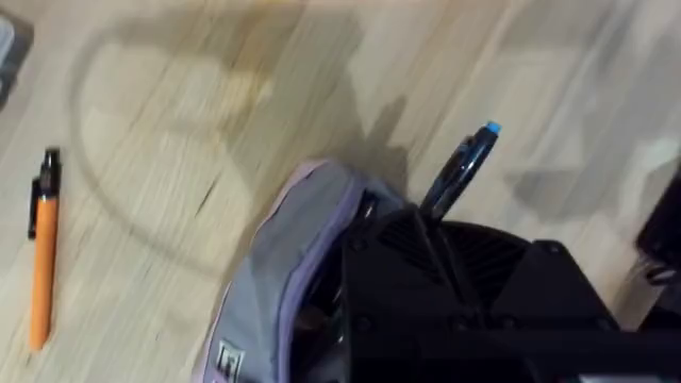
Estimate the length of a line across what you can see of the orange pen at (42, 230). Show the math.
Physical span ≈ 14.4 cm
Endpoints: (35, 350), (48, 147)
Apparent span = √((48 - 35)² + (350 - 147)²) = 203 px
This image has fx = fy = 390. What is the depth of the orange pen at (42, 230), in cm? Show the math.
Depth = focal length × physical span / apparent span = 390 × 14.4 / 203 = 27.7 cm
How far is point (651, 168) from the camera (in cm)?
37.2
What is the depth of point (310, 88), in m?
0.287
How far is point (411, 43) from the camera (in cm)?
29.8
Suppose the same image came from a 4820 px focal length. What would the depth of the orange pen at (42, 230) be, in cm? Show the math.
Depth = focal length × physical span / apparent span = 4820 × 14.4 / 203 = 341.9 cm
